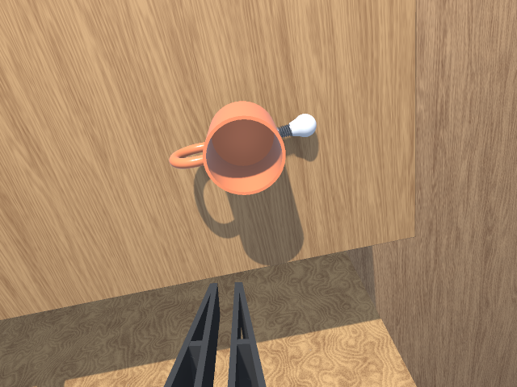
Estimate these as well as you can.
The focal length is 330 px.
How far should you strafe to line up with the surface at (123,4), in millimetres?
Something like 105 mm to the left.
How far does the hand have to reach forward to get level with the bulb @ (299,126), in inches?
Looks like 9.6 in.
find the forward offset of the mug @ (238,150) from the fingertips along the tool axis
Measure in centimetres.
26.0 cm forward.
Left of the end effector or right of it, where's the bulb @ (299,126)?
The answer is right.
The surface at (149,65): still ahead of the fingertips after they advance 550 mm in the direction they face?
no
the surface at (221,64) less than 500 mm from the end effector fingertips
yes
